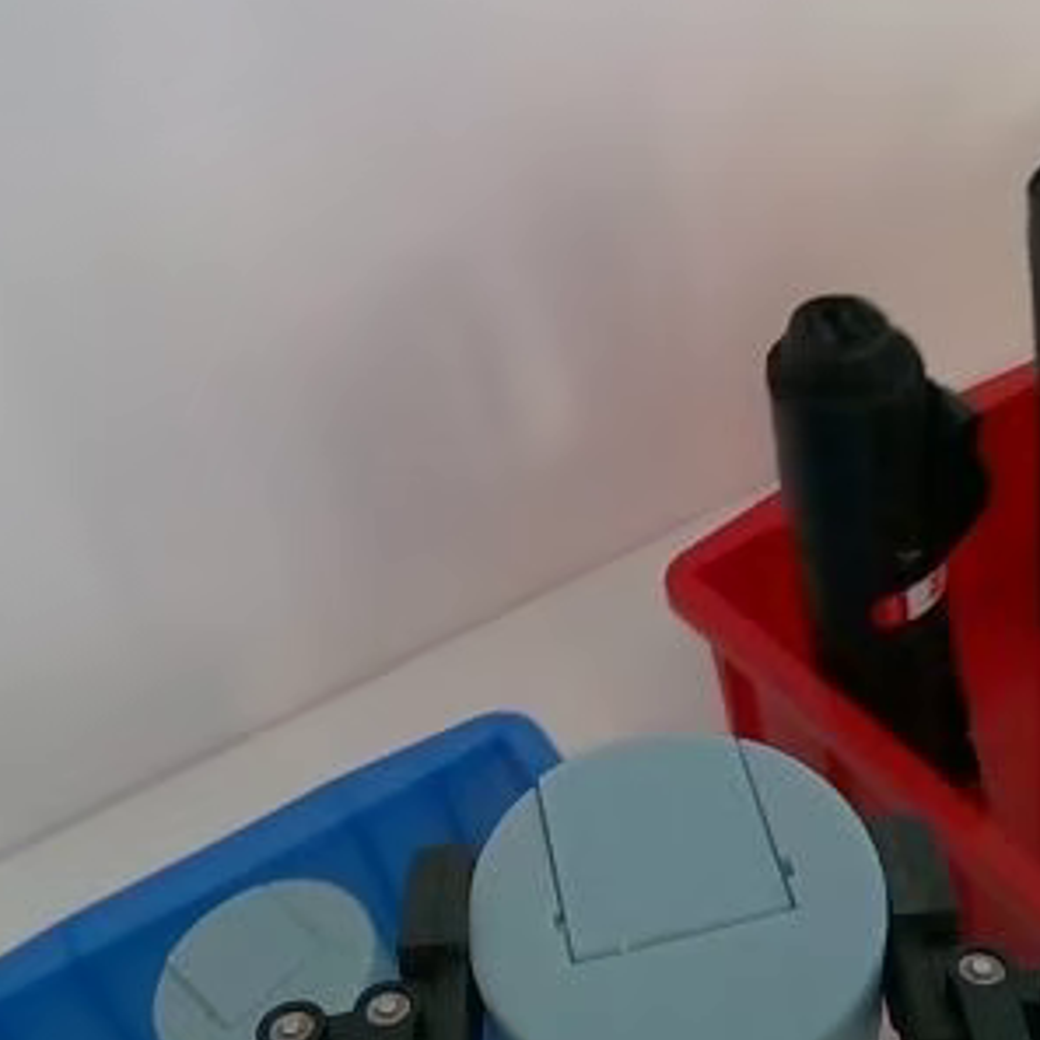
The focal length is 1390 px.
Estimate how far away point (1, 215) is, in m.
0.372
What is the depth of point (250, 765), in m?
0.465
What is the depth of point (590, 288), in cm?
47.6
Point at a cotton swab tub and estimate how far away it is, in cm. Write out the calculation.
Position in the image: (681, 961)
Edges: (474, 971), (882, 933)
Size in pixels = √((882 − 474)² + (971 − 933)²) = 410 px
Physical size ≈ 4.9 cm
Distance from the camera = focal length × physical size / size in pixels = 1390 × 4.9 / 410 = 16.6 cm
